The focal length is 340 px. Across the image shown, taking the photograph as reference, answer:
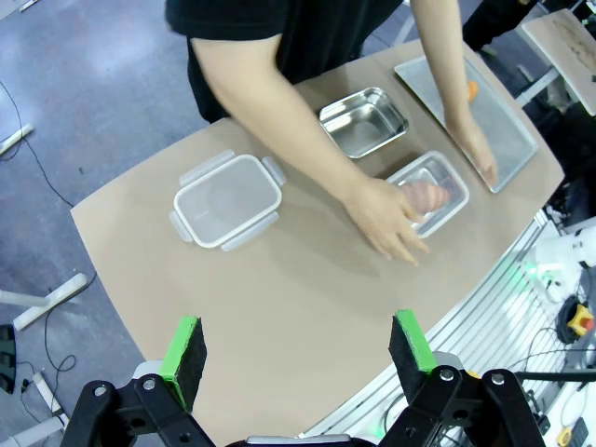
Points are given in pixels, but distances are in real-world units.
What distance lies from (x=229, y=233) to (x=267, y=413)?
0.334 metres

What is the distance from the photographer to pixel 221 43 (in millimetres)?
407

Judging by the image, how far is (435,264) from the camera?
0.662 m

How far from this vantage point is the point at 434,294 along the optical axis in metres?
0.644

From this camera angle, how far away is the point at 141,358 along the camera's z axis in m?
1.306

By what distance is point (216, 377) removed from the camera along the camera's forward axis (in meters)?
0.540

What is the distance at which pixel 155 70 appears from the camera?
5.552 feet

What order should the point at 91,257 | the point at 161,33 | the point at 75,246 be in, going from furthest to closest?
the point at 161,33 > the point at 75,246 > the point at 91,257

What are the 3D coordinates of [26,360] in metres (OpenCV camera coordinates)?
(-1.330, 0.649, 1.176)

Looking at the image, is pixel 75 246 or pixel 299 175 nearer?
pixel 299 175

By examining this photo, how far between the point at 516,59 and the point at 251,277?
10.336 feet

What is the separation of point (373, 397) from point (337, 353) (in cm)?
19.9

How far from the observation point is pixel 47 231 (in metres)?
1.364

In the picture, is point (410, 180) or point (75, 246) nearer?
point (410, 180)

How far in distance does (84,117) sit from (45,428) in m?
1.613

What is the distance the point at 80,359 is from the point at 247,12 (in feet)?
5.099

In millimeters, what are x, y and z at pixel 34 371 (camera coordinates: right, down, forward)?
(-1275, 692, 1174)

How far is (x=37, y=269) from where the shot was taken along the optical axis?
1.305 m

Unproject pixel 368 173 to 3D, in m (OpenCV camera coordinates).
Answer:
(0.148, -0.115, 0.692)

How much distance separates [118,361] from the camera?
1.282 meters

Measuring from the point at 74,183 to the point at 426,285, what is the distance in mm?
1653

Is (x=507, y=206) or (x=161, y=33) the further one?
(x=161, y=33)

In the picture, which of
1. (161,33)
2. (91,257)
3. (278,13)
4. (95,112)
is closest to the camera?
(278,13)
